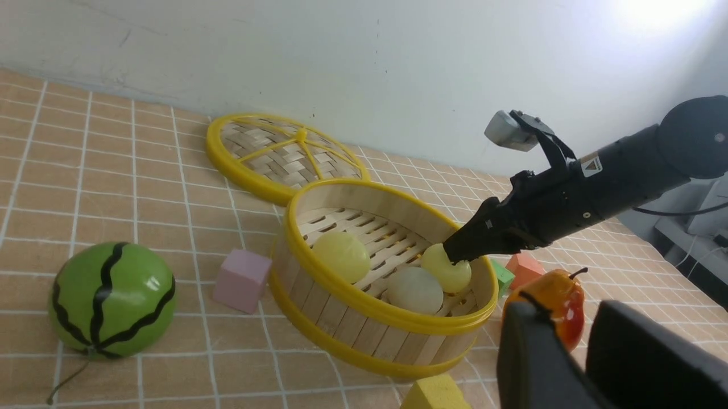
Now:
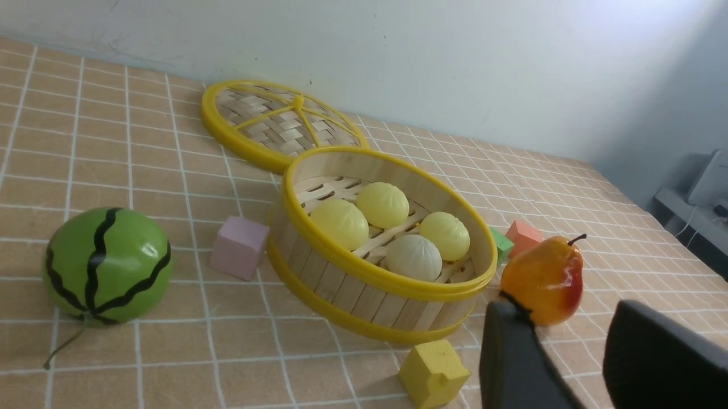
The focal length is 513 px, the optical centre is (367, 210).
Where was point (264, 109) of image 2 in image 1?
[267, 142]
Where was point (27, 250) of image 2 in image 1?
[32, 283]
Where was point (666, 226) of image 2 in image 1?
[667, 257]
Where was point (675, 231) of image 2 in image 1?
[675, 261]
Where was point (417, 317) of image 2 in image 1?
[419, 351]
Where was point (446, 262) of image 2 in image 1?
[447, 294]
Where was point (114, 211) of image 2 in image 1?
[120, 246]
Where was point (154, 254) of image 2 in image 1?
[159, 288]
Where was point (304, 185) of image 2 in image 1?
[306, 217]
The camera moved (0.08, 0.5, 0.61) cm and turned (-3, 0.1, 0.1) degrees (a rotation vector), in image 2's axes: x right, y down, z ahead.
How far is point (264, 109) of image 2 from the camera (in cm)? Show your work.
In image 1: (267, 142)
Lens distortion: small
Without the rotation = (267, 142) rotated by (3, -0.1, -0.1) degrees = (265, 115)
Parallax in y = 115 - 109 = 6 px, too small to triangulate
Depth ≈ 64.6 cm
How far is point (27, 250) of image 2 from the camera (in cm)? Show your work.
In image 1: (32, 283)
Lens distortion: small
Without the rotation = (32, 283) rotated by (3, -0.1, -0.1) degrees = (33, 256)
Parallax in x = 33 - 27 = 6 px, too small to triangulate
Depth ≈ 36.7 cm
